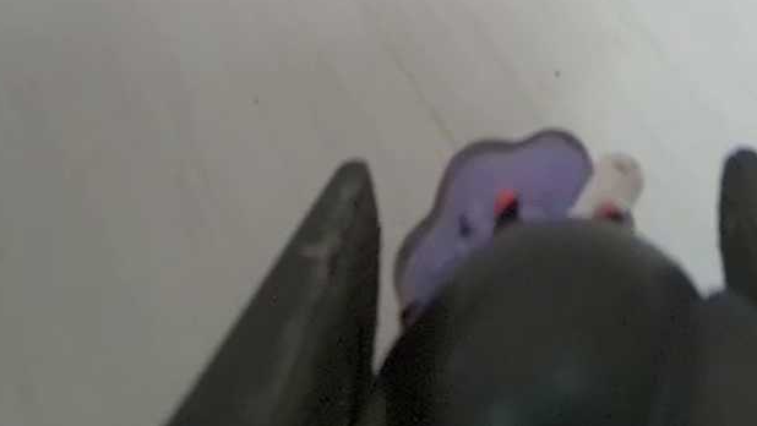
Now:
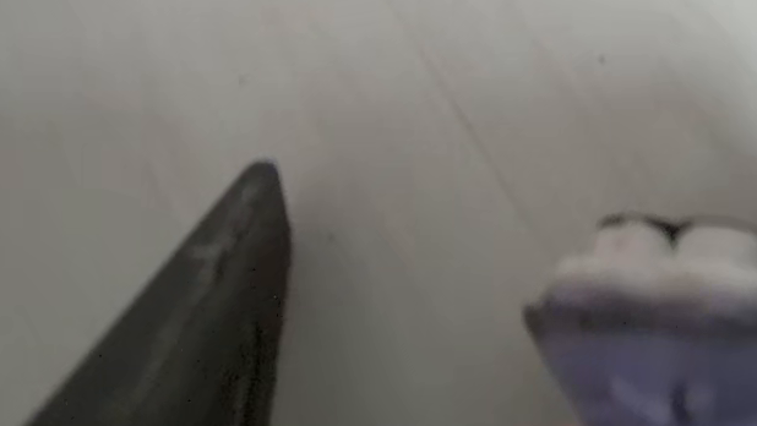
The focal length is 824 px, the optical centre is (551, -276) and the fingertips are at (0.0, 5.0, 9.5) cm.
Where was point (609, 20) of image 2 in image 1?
[564, 41]
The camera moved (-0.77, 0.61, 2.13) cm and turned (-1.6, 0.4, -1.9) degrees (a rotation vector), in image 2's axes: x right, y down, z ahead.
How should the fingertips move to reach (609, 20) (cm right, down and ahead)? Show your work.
Same point in image 1: (564, 41)
Lens distortion: small
Corrected for the turn = (564, 41) rotated by (1.6, -0.4, 1.9) degrees = (548, 15)
Disparity in x = 548 - 609 = -61 px
Pixels from centre = 548 - 551 = -3 px
Depth = (focal length * move right - pixels from centre * move ahead) / disparity = (824 * (-0.77) - (-3) * 2.13) / (-61) = (-634.48 - (-6.39)) / (-61) = -628.09 / (-61) = 10.3 cm
Right of the camera ~ 0.7 cm
Down from the camera ~ 3.5 cm
Offset = (right, down, depth) - fingertips = (0.7, 3.5, 10.3) - (0.0, 5.0, 9.5) = (0.7, -1.5, 0.8) cm
Between the fingers? maybe
